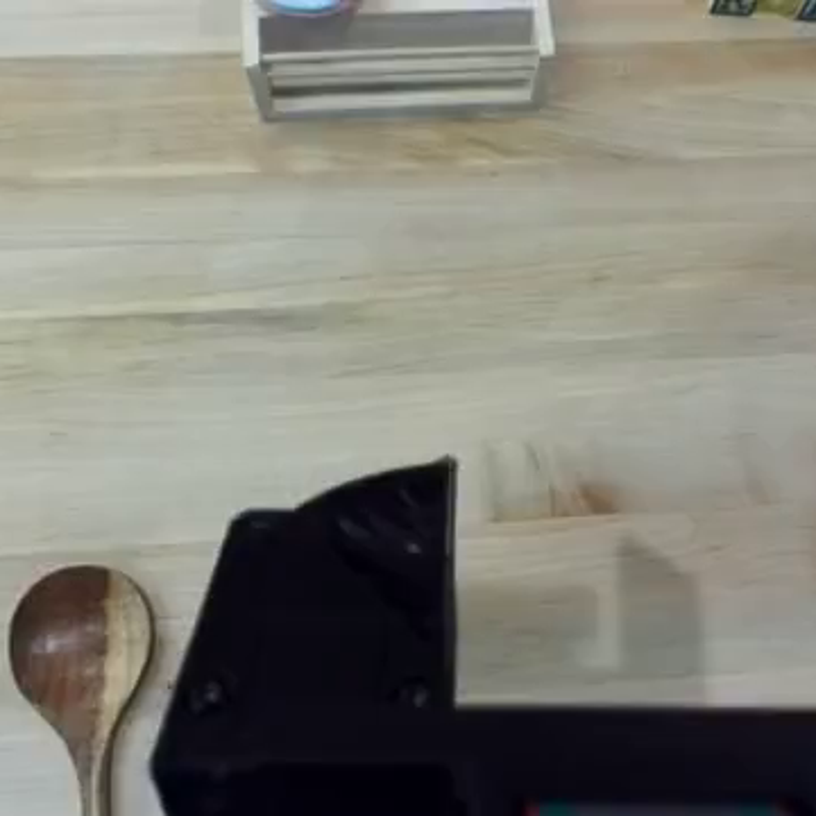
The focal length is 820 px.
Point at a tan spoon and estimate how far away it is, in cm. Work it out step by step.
Position in the image: (82, 626)
Edge pixels: (12, 670), (129, 700)
Span in pixels = sqrt((129 - 12)^2 + (700 - 670)^2) = 121 px
Physical span ≈ 6.1 cm
Depth = focal length * physical span / span in pixels = 820 * 6.1 / 121 = 41.3 cm
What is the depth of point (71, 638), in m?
0.43
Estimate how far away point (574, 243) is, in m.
0.52
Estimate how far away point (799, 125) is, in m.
0.55
